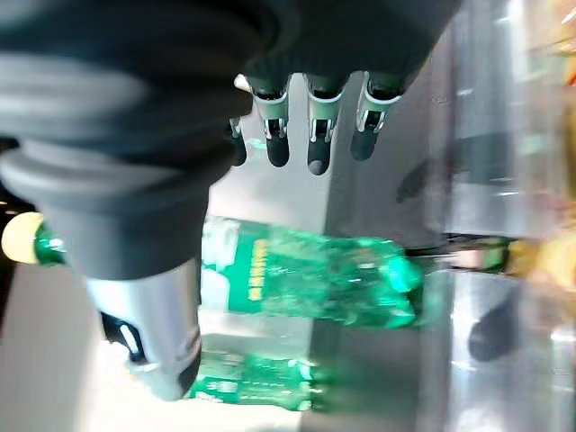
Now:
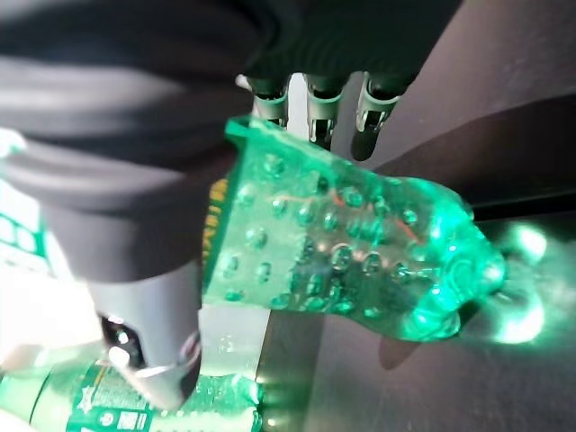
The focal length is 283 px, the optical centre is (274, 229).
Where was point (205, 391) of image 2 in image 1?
[269, 369]
